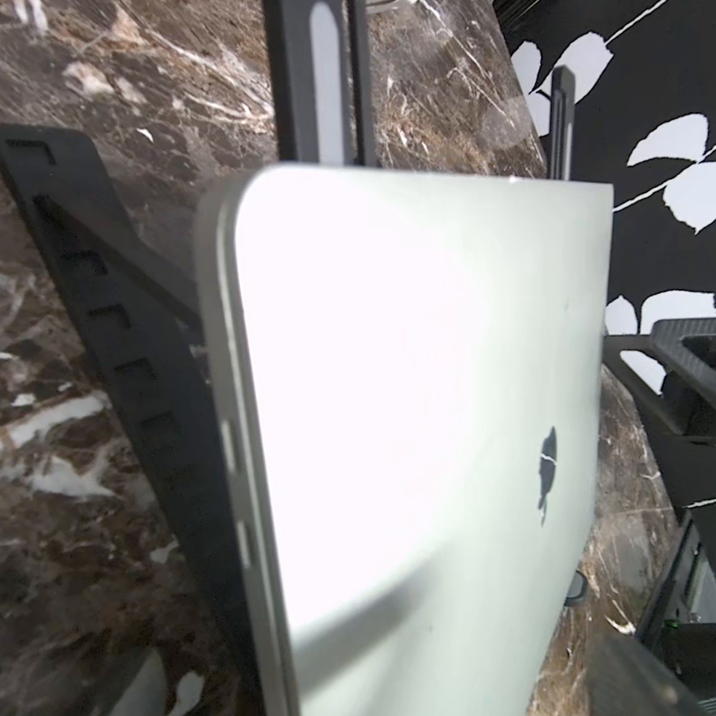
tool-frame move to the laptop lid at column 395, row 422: Right 0.6 cm / up 4.1 cm / forward 1.9 cm
